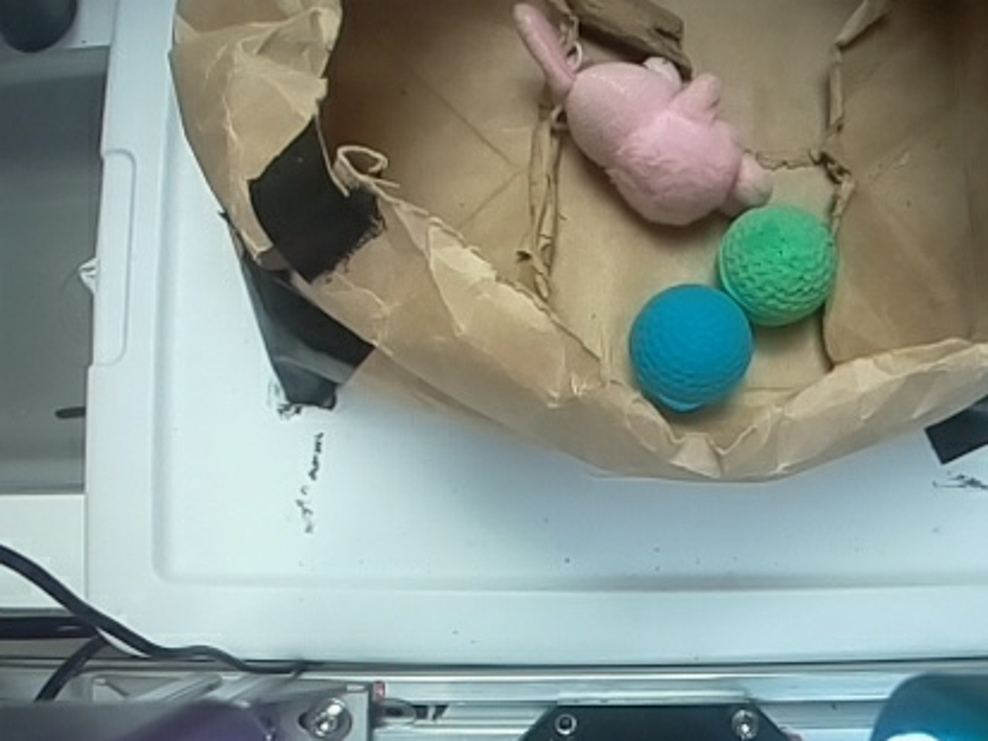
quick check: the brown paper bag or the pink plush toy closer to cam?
The brown paper bag.
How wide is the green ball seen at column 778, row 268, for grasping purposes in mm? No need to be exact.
39 mm.
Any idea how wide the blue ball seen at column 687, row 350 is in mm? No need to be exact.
40 mm.
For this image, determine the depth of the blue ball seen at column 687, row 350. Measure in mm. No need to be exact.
254 mm.
